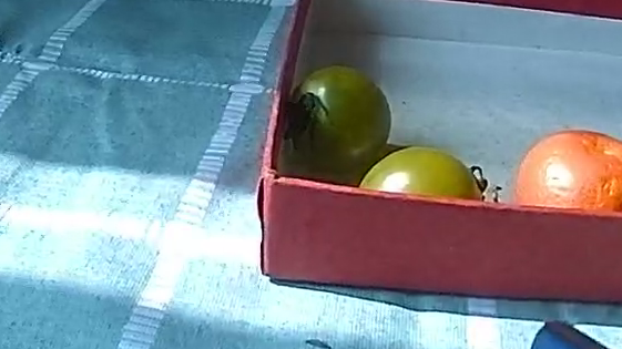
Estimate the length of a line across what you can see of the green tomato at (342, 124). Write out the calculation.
Physical size ≈ 3.5 cm
Edge pixels: (284, 111), (389, 135)
Size in the image = √((389 − 284)² + (135 − 111)²) = 108 px
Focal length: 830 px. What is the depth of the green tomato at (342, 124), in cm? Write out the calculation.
Depth = focal length × physical size / size in the image = 830 × 3.5 / 108 = 26.9 cm
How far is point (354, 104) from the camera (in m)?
0.26
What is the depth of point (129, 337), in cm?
20.3
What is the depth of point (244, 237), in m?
0.24
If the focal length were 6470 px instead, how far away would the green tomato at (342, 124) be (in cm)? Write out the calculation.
Depth = focal length × physical size / size in the image = 6470 × 3.5 / 108 = 209.7 cm
